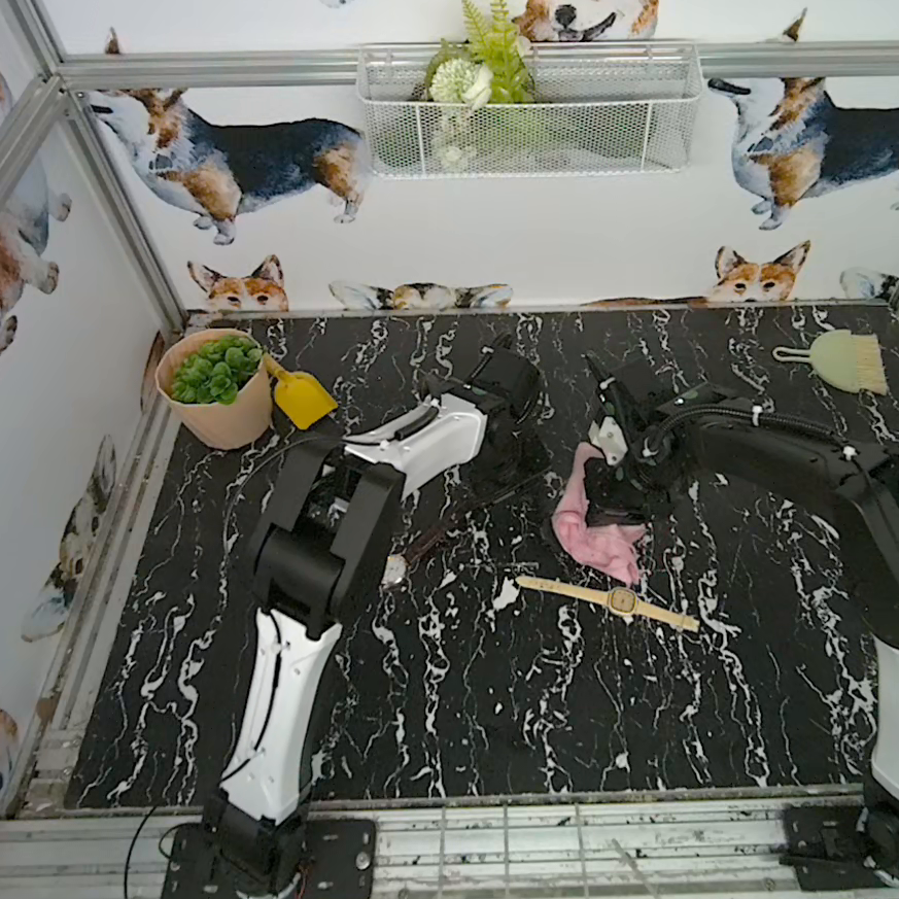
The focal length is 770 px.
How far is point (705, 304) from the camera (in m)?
1.28
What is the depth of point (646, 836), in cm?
77.2
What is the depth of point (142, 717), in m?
0.85
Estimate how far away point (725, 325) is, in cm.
122.8
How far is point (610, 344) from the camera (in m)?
1.21
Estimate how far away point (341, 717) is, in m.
0.85
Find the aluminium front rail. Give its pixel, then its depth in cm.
(78, 862), 77.0 cm
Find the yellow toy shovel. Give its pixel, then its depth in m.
(305, 403), 1.118 m
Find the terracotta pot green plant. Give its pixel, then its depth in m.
(218, 383), 0.966 m
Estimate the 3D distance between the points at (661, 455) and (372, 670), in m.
0.42
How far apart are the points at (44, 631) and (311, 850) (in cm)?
42.6
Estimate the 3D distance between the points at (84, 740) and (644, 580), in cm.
65.5
